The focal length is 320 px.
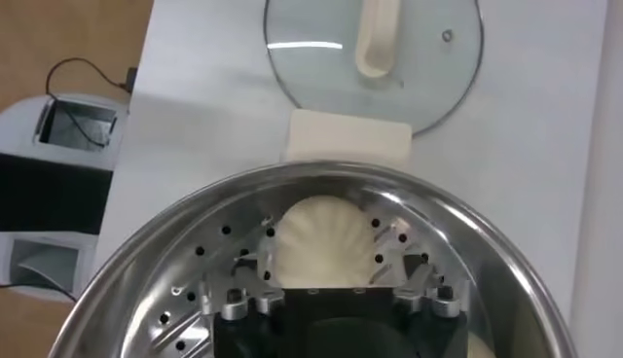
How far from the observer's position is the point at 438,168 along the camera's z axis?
1.307 ft

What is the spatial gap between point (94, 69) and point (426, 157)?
1211 mm

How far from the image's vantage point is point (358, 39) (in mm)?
382

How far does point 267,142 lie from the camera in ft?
1.278

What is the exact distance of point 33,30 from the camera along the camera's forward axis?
1.104 m

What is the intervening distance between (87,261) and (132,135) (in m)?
0.659

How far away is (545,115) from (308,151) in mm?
363

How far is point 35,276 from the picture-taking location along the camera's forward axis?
841mm

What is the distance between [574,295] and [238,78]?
1.645ft

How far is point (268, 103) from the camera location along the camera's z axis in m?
0.395

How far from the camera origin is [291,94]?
392mm

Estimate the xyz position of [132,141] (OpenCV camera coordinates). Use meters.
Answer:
(-0.221, -0.053, 0.389)

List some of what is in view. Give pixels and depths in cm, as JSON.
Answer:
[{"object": "cream-white dough bun", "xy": [325, 244], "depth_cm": 22.7}]

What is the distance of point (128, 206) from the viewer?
1.261 ft

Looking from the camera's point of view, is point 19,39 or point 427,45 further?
point 19,39

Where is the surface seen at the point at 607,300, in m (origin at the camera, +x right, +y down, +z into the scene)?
(0.357, 0.140, 0.386)

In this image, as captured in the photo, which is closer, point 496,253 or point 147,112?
point 496,253
